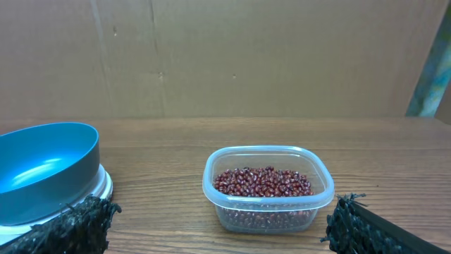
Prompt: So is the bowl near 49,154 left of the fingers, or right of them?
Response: For the bowl near 49,154, it's left.

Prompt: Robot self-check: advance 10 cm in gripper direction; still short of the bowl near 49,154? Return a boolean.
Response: True

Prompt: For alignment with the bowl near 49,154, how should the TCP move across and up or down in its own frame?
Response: The gripper should go 28.3 cm left and 12.4 cm down.

